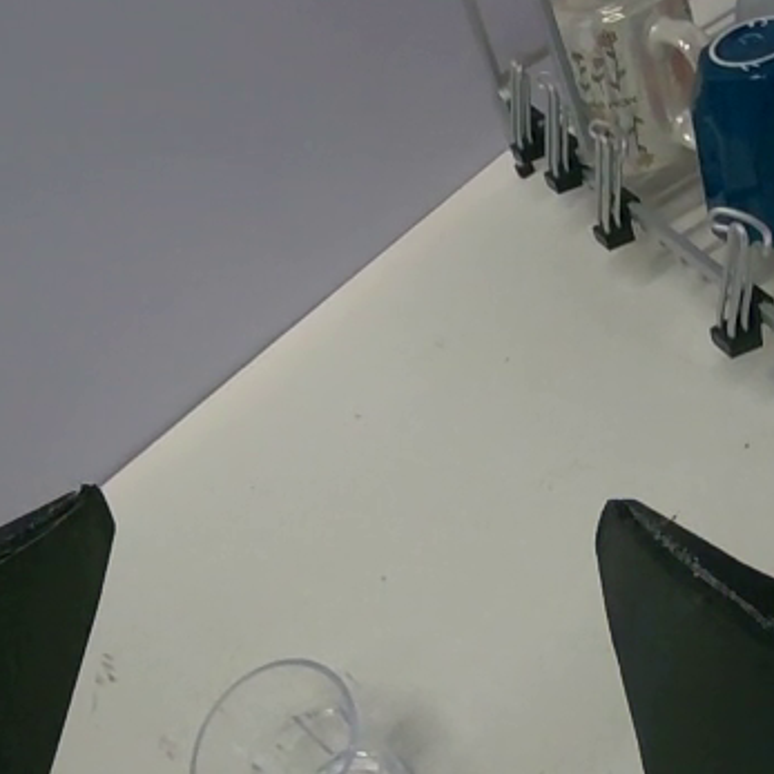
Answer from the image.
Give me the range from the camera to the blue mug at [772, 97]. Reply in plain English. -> Relative to the camera, the blue mug at [772, 97] sits at a depth of 45 cm.
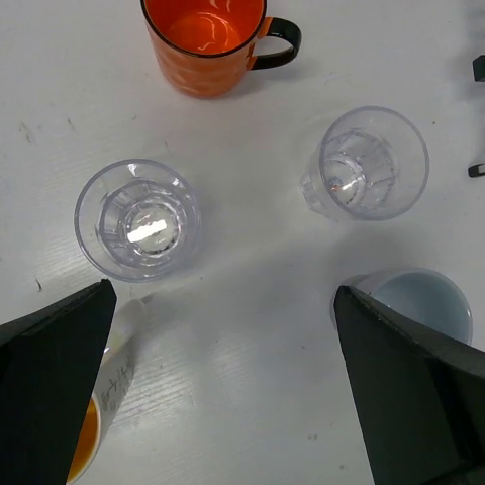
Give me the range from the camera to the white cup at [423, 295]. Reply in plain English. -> Relative to the camera, the white cup at [423, 295] sits at a depth of 31 cm.
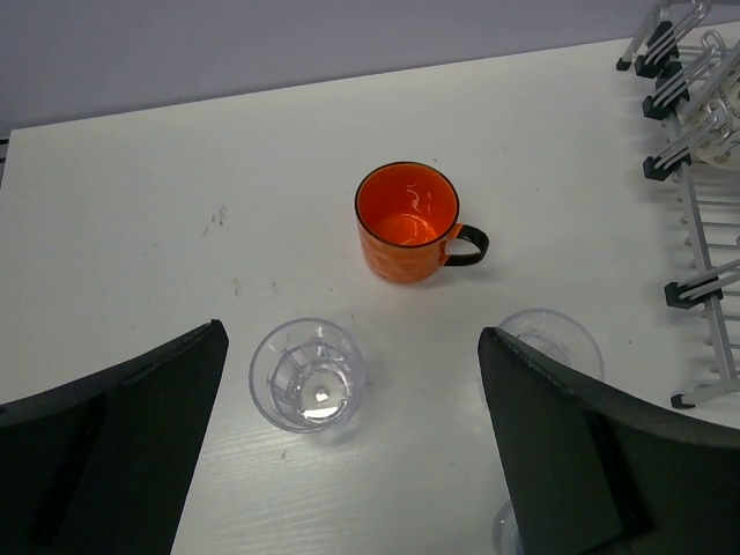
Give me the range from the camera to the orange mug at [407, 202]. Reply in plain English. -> Relative to the camera, the orange mug at [407, 202] sits at a depth of 44 cm.
